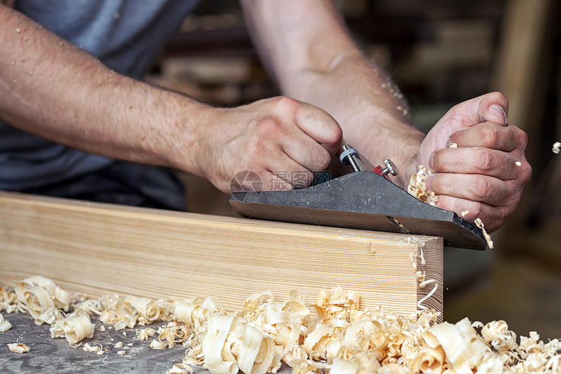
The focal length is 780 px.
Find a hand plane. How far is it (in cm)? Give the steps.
Location: (361, 205)
Opposite edges: (233, 192), (480, 229)
Apparent size = sqrt((480 - 233)^2 + (229 - 192)^2) = 250 px
Real size ≈ 19.0 cm
Distance from the camera = focal length * real size / apparent size = 780 * 19.0 / 250 = 59.3 cm
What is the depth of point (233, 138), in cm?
66.0
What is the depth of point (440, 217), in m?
0.55
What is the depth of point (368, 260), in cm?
56.9
